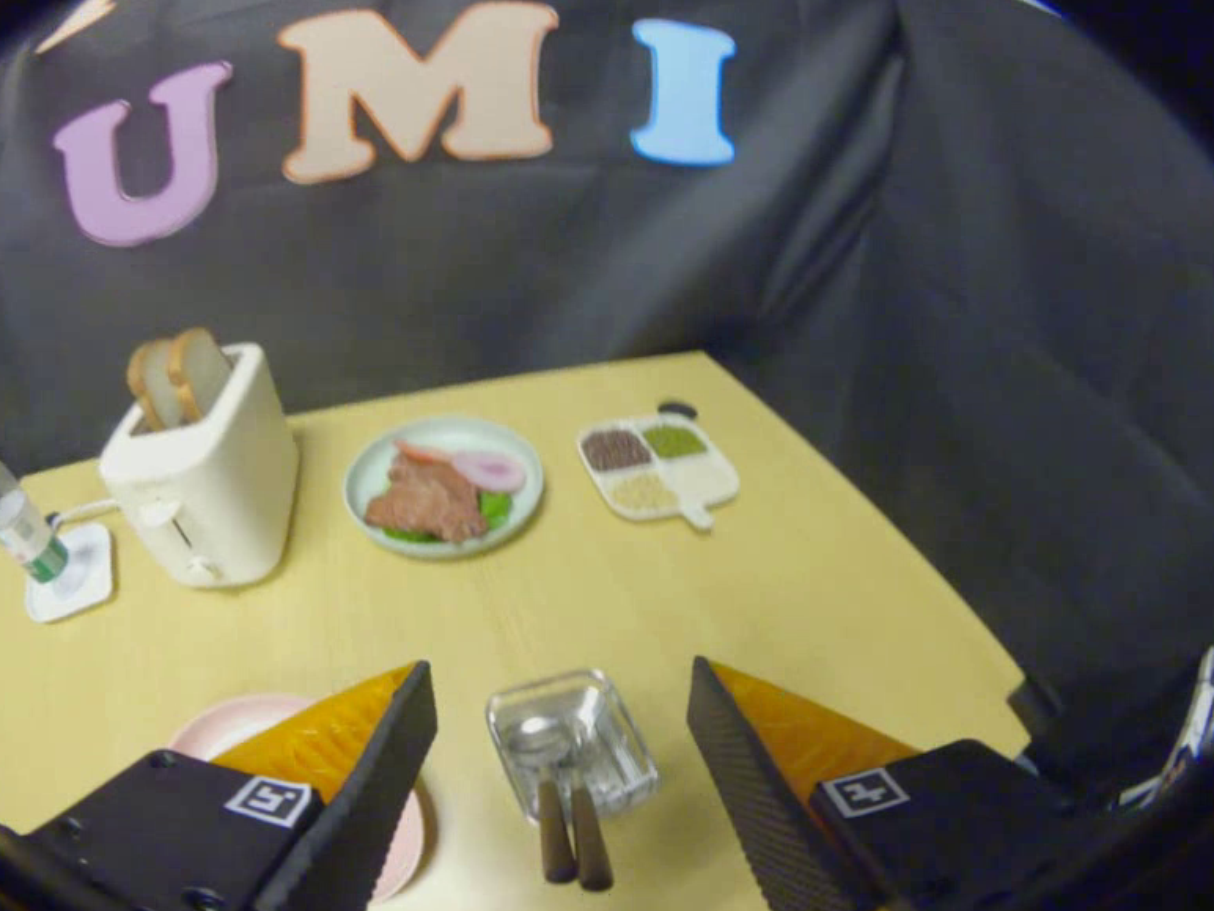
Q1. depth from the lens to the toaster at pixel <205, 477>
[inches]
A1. 12.5 inches

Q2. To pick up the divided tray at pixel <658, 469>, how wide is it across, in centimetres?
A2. 18.7 centimetres

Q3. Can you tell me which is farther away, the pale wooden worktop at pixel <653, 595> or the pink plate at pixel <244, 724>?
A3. the pale wooden worktop

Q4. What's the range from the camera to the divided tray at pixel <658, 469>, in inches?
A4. 22.9 inches

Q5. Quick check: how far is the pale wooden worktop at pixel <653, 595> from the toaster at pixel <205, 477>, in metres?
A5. 0.393 metres

